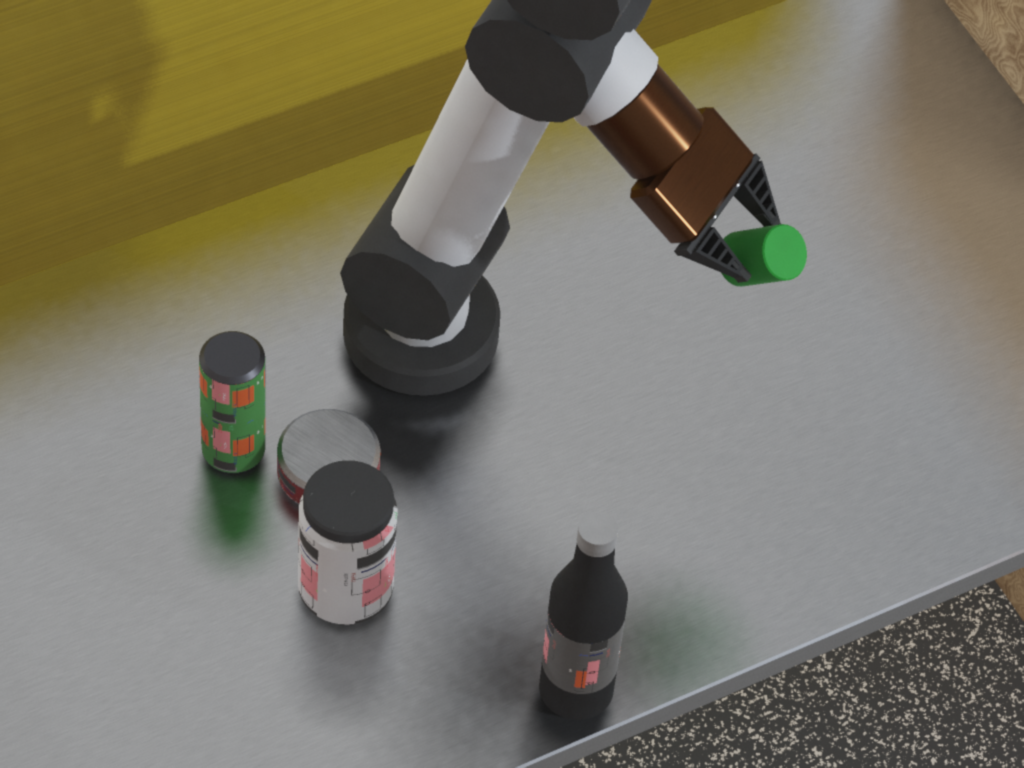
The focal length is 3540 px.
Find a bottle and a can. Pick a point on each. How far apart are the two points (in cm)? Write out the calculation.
Bottle: at (585, 624), depth: about 269.7 cm
Can: at (322, 446), depth: about 290.9 cm
Difference in the image plane: about 24.9 cm
Depth difference = 290.9 - 269.7 = 21.2 cm
Total distance = sqrt(difference in the image plane^2 + depth difference^2) = sqrt(24.9^2 + 21.2^2) = 32.7 cm
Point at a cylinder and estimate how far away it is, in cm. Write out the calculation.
Position in the image: (768, 253)
Opposite edges: (759, 228), (766, 282)
Size in pixels = sqrt((766 - 759)^2 + (282 - 228)^2) = 54 px
Real size: about 4.2 cm
Distance = focal length * real size / size in pixels = 3540 * 4.2 / 54 = 275.3 cm
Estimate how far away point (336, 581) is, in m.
2.79
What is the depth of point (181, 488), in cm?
291.9
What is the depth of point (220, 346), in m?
2.84
